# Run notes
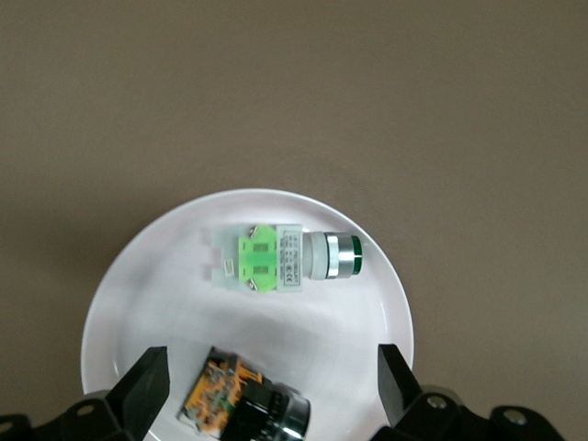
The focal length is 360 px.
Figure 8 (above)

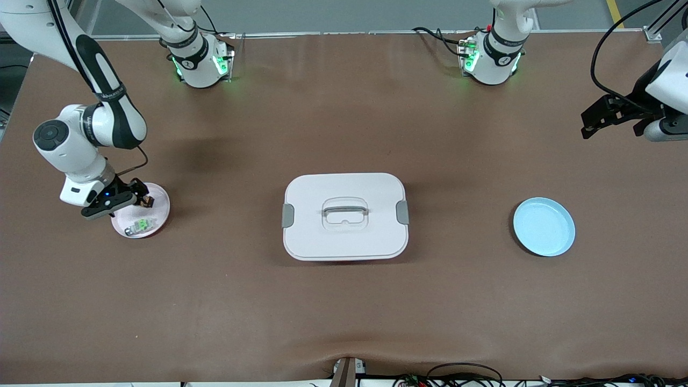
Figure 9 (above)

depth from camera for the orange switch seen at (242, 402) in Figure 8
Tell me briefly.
Estimated at 19.0 centimetres.
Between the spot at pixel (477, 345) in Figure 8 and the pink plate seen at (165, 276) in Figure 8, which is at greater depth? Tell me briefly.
the spot at pixel (477, 345) in Figure 8
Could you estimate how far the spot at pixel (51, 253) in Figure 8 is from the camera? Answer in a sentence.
I'd say 19.8 centimetres.
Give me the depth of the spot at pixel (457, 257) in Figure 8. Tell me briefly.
Approximately 23.4 centimetres.
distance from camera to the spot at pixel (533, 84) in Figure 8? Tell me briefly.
About 24.2 centimetres from the camera.
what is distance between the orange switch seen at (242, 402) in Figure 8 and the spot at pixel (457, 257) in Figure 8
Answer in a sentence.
The distance is about 16.1 centimetres.
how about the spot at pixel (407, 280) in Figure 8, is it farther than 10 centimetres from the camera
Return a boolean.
true
